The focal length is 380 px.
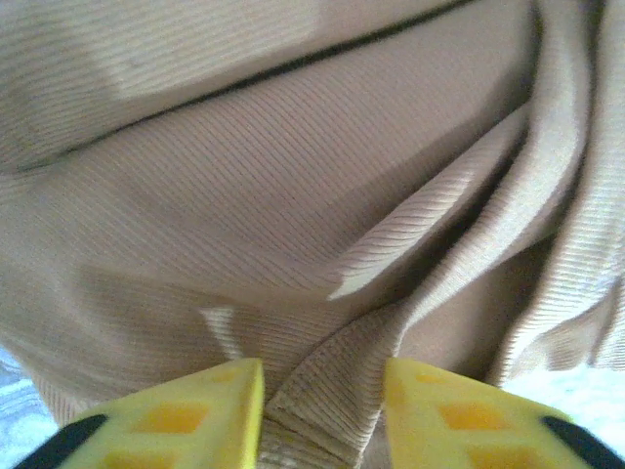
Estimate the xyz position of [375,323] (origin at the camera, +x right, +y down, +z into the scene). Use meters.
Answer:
(0.015, 0.023, 0.098)

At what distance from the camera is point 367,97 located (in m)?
0.092

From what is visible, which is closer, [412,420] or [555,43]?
[412,420]

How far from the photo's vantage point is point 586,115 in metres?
0.090

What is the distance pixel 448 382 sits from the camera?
2.97 inches

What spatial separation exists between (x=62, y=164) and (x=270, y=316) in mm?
58

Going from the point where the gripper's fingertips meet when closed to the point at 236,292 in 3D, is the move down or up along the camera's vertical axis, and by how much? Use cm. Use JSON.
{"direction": "up", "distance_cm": 2.2}

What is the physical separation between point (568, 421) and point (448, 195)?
0.049m

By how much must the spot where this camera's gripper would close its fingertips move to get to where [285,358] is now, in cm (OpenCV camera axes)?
(-0.9, -0.4, 0.3)

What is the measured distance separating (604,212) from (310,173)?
0.075 m

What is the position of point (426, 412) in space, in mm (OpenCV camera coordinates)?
(18, 30, 65)

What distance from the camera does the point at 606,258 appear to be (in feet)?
0.329

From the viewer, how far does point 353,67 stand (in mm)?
92

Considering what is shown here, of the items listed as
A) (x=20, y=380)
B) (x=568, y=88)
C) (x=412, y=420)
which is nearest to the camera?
(x=412, y=420)

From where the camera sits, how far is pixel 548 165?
0.091 m

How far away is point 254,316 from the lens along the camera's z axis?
9.2cm

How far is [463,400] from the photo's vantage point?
7.0 cm

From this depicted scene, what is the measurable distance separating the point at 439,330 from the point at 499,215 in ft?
0.127

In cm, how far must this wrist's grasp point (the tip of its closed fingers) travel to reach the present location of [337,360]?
0.6

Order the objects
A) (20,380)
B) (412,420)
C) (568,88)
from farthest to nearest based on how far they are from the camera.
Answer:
1. (20,380)
2. (568,88)
3. (412,420)

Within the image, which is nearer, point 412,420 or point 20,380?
point 412,420

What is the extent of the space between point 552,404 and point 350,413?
111 mm

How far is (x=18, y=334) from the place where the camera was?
0.089m

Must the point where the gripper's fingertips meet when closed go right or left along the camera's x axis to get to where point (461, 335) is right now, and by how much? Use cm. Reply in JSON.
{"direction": "right", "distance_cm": 4.1}

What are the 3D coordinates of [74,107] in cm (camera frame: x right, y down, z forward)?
(-4.9, -2.6, 7.7)

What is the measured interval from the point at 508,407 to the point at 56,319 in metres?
0.097

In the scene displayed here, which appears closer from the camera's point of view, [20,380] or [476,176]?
[476,176]
